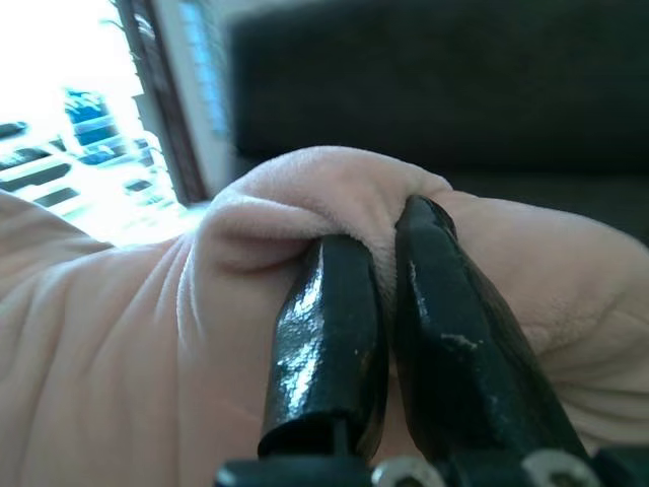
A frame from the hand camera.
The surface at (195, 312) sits 8.9 centimetres from the camera.
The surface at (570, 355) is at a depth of 8.0 centimetres.
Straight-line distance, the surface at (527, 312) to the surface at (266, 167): 6.1 centimetres.
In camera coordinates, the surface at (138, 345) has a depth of 10.6 centimetres.
